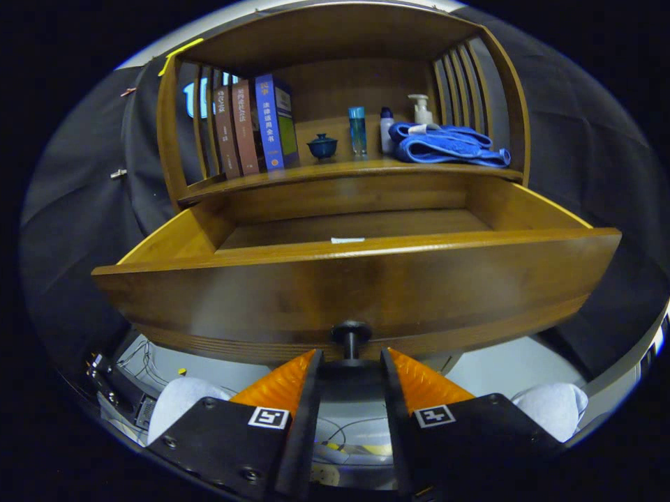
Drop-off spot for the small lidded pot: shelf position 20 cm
Tell me how far into the scene the folded blue towel at pixel (448, 146) sits, measured from the camera. Give it in m.
0.265
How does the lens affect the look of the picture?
The wide fisheye lens bends straight edges and leaves the corners dark.
Now find how far the blue bottle at pixel (357, 130) is from the folded blue towel at pixel (448, 146). Give it in m.
0.255
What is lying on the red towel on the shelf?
The towel is blue, not red.
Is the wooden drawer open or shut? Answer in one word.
Open
How long would a straight line from point (303, 340) to point (239, 379) be in m?
0.813
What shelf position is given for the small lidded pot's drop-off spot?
20 cm
